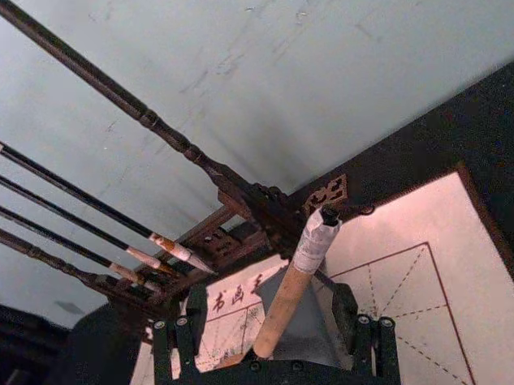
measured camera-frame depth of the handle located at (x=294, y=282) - 16.3 centimeters
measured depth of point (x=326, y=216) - 14.3 centimeters
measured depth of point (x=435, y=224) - 24.4 centimeters
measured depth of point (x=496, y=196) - 22.3 centimeters
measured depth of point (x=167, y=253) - 33.9 centimeters
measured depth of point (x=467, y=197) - 23.7 centimeters
